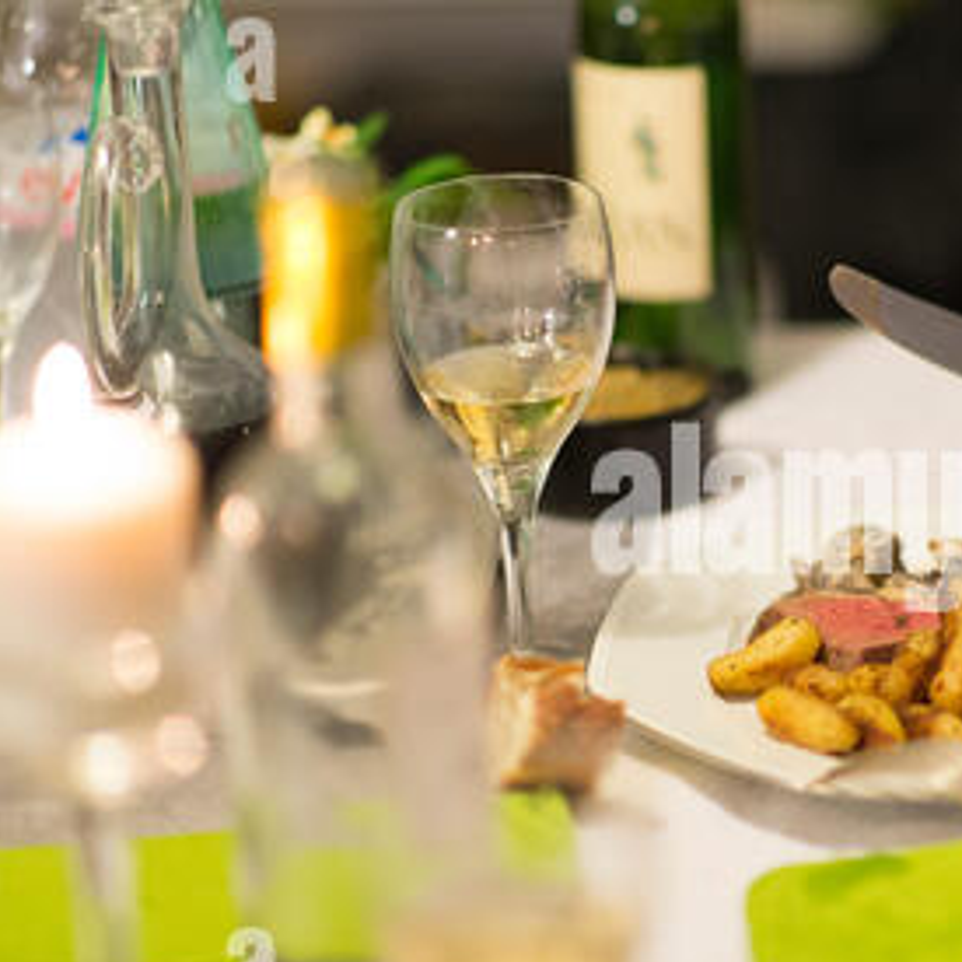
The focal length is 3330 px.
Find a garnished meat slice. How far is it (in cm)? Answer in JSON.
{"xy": [851, 624], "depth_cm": 124.6}
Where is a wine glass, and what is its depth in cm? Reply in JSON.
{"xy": [505, 334], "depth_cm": 124.8}
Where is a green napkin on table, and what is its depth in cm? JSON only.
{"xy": [918, 939], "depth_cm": 106.8}
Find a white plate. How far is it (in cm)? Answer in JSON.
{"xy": [722, 613], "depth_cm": 131.0}
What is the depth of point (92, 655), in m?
0.934
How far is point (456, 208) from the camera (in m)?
1.242
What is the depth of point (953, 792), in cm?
113.0
